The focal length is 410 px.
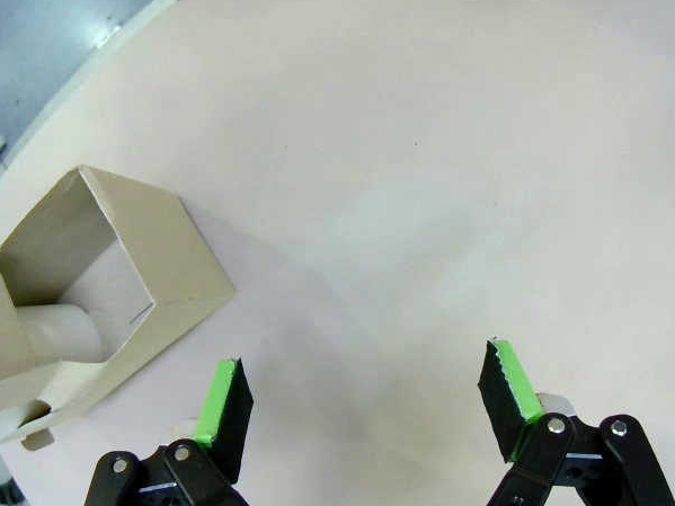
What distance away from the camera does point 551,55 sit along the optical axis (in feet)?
0.760

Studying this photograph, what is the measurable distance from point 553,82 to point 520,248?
0.117 m

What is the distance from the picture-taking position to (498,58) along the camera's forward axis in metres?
0.237

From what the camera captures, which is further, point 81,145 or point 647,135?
point 81,145

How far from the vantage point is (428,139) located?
0.240 meters

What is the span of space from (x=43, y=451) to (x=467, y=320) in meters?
0.370

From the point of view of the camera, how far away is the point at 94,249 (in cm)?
25.6

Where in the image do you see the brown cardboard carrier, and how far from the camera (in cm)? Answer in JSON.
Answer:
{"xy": [105, 276], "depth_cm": 26.6}

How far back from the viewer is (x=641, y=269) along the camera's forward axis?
21.3cm

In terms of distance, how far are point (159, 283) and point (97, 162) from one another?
0.167 metres

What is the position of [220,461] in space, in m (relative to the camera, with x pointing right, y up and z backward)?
(-0.031, -0.055, -0.096)

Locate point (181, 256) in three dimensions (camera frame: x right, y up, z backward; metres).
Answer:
(-0.085, -0.002, -0.213)

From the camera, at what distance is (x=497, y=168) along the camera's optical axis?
232mm

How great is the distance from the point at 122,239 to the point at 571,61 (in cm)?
29.5

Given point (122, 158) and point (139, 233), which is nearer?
point (139, 233)

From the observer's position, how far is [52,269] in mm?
235

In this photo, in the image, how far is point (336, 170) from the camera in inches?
9.71

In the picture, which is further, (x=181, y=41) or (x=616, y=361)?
(x=181, y=41)
